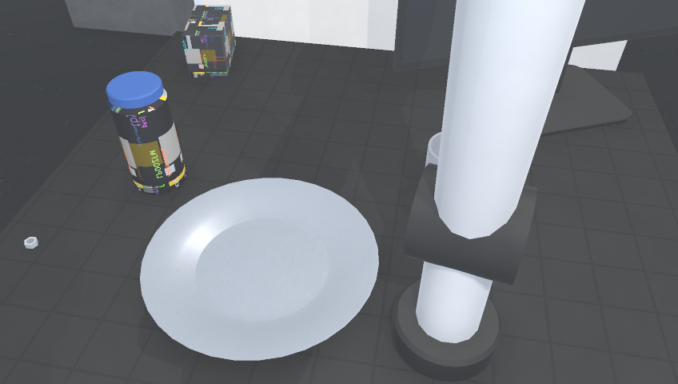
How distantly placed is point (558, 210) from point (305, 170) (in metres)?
0.334

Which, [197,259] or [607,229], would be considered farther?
[607,229]

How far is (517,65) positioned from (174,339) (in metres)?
0.414

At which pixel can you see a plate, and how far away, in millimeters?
[259, 269], 623 millimeters

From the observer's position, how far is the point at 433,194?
425 mm

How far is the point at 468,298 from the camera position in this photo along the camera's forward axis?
47.2cm

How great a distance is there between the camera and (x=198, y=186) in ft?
2.402

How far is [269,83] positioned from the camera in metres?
0.922

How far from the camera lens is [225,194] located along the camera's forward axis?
69.3cm

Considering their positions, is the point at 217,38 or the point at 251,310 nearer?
the point at 251,310

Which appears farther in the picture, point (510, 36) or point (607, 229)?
point (607, 229)

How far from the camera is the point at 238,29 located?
1213mm

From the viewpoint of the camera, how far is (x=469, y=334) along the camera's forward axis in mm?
516

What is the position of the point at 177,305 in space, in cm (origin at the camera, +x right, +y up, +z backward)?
(-16.9, -11.8, -57.5)

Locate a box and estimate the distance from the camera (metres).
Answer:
(209, 41), 0.890 metres

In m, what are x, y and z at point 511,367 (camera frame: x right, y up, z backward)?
(0.169, -0.172, -0.538)

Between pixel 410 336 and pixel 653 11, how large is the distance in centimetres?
63.7

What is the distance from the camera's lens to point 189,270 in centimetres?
61.8

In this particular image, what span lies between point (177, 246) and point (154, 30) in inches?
76.30
